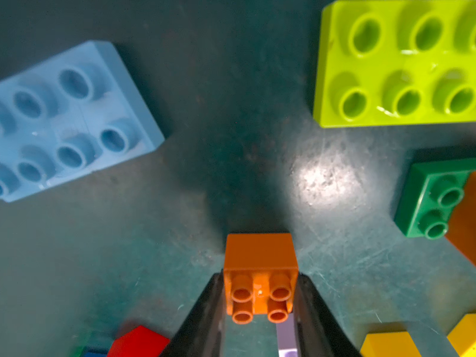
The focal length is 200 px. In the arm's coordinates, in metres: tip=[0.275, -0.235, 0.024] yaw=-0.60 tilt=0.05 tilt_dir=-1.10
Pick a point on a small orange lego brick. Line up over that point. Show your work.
Small orange lego brick: pixel (260, 262)
Where the gripper would land: (261, 286)
Offset right in the image ≈ 0.000 m
Offset up in the image ≈ 0.019 m
Image right, in the arm's axes = (cos(yaw), sin(yaw)) = (cos(-0.60), sin(-0.60)) = (0.825, -0.565)
Image up, in the arm's axes = (-sin(yaw), cos(yaw)) = (0.565, 0.825)
Move = offset right · image right + offset up · image up = 0.000 · (0.825, -0.565) + 0.019 · (0.565, 0.825) = (0.011, 0.016) m
Target = tip + move = (0.275, -0.235) + (0.011, 0.016) = (0.286, -0.219) m
Length of the move = √(0.011² + 0.016²) = 0.019 m
Already lined up (within 0.02 m)? 0.019 < 0.02, so yes
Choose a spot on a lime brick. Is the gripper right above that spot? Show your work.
Lime brick: pixel (424, 64)
Where the gripper would land: (261, 286)
Offset right in the image ≈ 0.048 m
Offset up in the image ≈ 0.087 m
Image right, in the arm's axes = (cos(yaw), sin(yaw)) = (cos(-0.60), sin(-0.60)) = (0.825, -0.565)
Image up, in the arm's axes = (-sin(yaw), cos(yaw)) = (0.565, 0.825)
Move = offset right · image right + offset up · image up = 0.048 · (0.825, -0.565) + 0.087 · (0.565, 0.825) = (0.089, 0.045) m
Target = tip + move = (0.275, -0.235) + (0.089, 0.045) = (0.364, -0.190) m
Length of the move = √(0.089² + 0.045²) = 0.100 m
Lined up (within 0.02 m)? 0.100 ≥ 0.02, so no
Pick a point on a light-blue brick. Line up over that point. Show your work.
Light-blue brick: pixel (62, 121)
Where the gripper would land: (261, 286)
Offset right in the image ≈ -0.060 m
Offset up in the image ≈ 0.074 m
Image right, in the arm's axes = (cos(yaw), sin(yaw)) = (cos(-0.60), sin(-0.60)) = (0.825, -0.565)
Image up, in the arm's axes = (-sin(yaw), cos(yaw)) = (0.565, 0.825)
Move = offset right · image right + offset up · image up = -0.060 · (0.825, -0.565) + 0.074 · (0.565, 0.825) = (-0.008, 0.095) m
Target = tip + move = (0.275, -0.235) + (-0.008, 0.095) = (0.267, -0.140) m
Length of the move = √((-0.008)² + 0.095²) = 0.095 m
Already lined up (within 0.02 m)? 0.095 ≥ 0.02, so no
